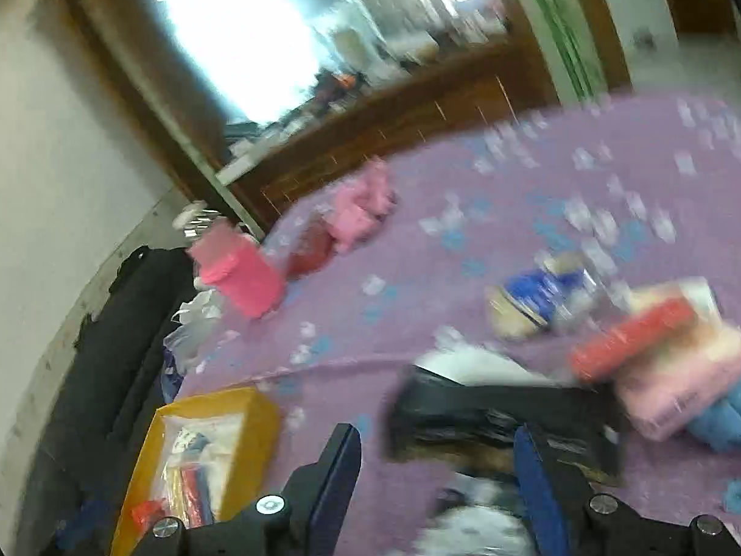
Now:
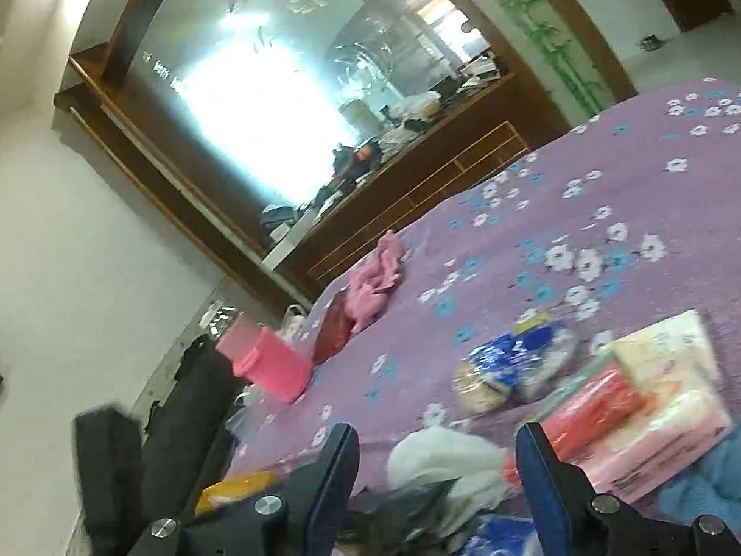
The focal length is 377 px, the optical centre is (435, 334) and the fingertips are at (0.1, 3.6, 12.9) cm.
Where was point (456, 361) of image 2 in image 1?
[470, 290]
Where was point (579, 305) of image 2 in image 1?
[597, 260]
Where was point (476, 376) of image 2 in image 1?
[511, 305]
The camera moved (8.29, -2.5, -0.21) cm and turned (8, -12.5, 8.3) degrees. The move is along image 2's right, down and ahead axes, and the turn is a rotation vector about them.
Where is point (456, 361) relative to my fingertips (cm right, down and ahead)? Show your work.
Same point in image 1: (470, 290)
Lens distortion: small
Corrected for the turn = (470, 290) rotated by (-8, 12.5, -8.3) degrees = (552, 331)
Shift in x = 552 - 456 = 96 px
Pixels from centre = 552 - 435 = 117 px
Depth = (focal length × move right - pixels from centre × move ahead) / shift = (377 × 8.29 - 117 × (-0.21)) / 96 = (3125.33 - (-24.57)) / 96 = 3149.9 / 96 = 32.8 cm
Right of the camera = (x - centre x) × depth / focal length = (456 - 435) × 32.8 / 377 = 1.8 cm
Down from the camera = (y - centre y) × depth / focal length = (361 - 334) × 32.8 / 377 = 2.3 cm
Offset = (right, down, depth) - fingertips = (1.8, 2.3, 32.8) - (0.1, 3.6, 12.9) = (1.7, -1.3, 19.9) cm
Between the fingers? no
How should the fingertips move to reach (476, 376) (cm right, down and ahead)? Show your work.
Same point in image 1: (511, 305)
Lens distortion: small
Corrected for the turn = (511, 305) rotated by (-8, 12.5, -8.3) degrees = (600, 340)
Shift in x = 600 - 476 = 124 px
Pixels from centre = 600 - 435 = 165 px
Depth = (focal length × move right - pixels from centre × move ahead) / shift = (377 × 8.29 - 165 × (-0.21)) / 124 = (3125.33 - (-34.65)) / 124 = 3159.98 / 124 = 25.5 cm
Right of the camera = (x - centre x) × depth / focal length = (476 - 435) × 25.5 / 377 = 2.8 cm
Down from the camera = (y - centre y) × depth / focal length = (376 - 334) × 25.5 / 377 = 2.8 cm
Offset = (right, down, depth) - fingertips = (2.8, 2.8, 25.5) - (0.1, 3.6, 12.9) = (2.7, -0.8, 12.6) cm
Between the fingers? no
